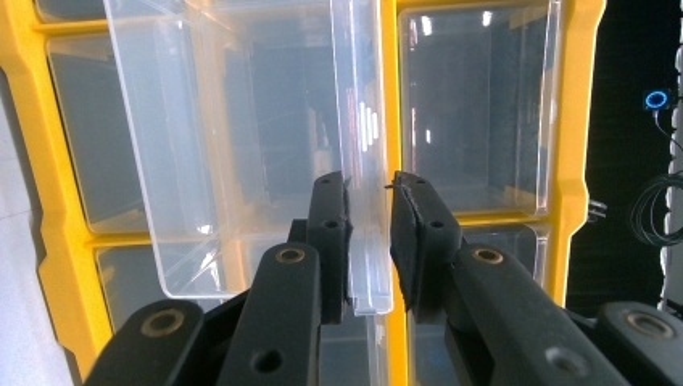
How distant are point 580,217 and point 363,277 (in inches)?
5.78

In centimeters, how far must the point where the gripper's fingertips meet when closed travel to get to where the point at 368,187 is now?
1.1

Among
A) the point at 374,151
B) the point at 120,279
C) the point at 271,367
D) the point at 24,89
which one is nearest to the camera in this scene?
the point at 271,367

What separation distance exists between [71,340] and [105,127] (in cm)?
12.9

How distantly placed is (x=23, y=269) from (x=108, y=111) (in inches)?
4.02

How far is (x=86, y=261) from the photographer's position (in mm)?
205

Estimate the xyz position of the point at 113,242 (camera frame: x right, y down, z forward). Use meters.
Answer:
(-0.133, 0.029, 0.203)

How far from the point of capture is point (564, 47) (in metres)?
0.178

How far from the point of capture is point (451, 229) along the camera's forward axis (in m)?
0.075

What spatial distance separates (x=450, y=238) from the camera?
0.075 m

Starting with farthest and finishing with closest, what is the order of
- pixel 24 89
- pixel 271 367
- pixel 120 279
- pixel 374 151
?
1. pixel 120 279
2. pixel 24 89
3. pixel 374 151
4. pixel 271 367

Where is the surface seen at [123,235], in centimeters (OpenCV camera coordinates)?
(-12.8, 2.5, 20.5)

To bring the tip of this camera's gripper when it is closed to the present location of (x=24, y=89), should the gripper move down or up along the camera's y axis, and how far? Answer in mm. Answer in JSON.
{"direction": "up", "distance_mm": 60}

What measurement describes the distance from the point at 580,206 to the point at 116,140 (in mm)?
258

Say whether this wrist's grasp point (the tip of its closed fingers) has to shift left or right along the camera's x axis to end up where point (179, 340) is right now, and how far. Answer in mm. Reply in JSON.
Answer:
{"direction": "left", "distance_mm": 33}

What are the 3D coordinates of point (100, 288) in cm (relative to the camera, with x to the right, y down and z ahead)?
(-14.7, 5.9, 21.3)

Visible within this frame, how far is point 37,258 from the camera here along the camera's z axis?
0.205 meters

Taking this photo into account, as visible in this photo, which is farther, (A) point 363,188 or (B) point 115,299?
(B) point 115,299

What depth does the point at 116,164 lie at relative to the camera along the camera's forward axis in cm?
19.8

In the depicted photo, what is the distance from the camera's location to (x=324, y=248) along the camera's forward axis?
0.077 metres

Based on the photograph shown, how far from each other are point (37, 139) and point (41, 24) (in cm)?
5.9

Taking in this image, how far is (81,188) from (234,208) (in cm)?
9.9

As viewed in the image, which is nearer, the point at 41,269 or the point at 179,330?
the point at 179,330

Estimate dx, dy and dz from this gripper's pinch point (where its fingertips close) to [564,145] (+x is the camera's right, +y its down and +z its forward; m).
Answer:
(0.111, -0.032, 0.073)

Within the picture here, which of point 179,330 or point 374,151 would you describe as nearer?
point 179,330

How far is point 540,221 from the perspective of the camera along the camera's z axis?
198 millimetres

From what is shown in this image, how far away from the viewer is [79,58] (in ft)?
0.611
